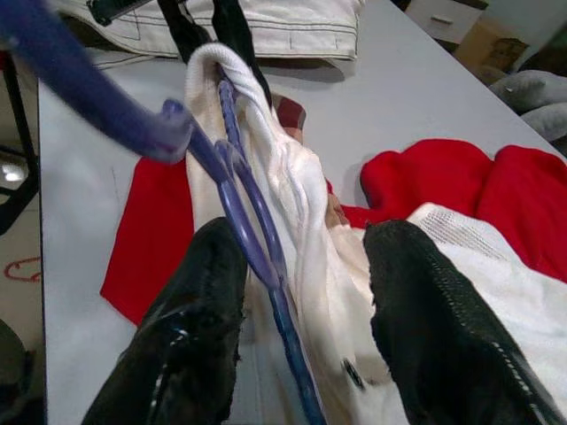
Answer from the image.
depth of pixel column 539, row 220
In inches, please.
14.6in

What's the z-distance of pixel column 224, row 242 from the camera (inches)?
3.2in

What depth does the camera see pixel column 449, row 204 at (inches)?
13.3in

Looking at this photo, would you say pixel column 74, row 358 is nearer to the camera than pixel column 296, row 31? (yes/no)
yes

how far away is pixel column 388, row 164 from the camera in this shot
In inches, please.
13.9in

How far does the camera sit from pixel column 404, row 171 (inches)?
13.6in

What's the 3D distance pixel column 224, row 242 to pixel column 449, row 204 (inches)?
12.1in

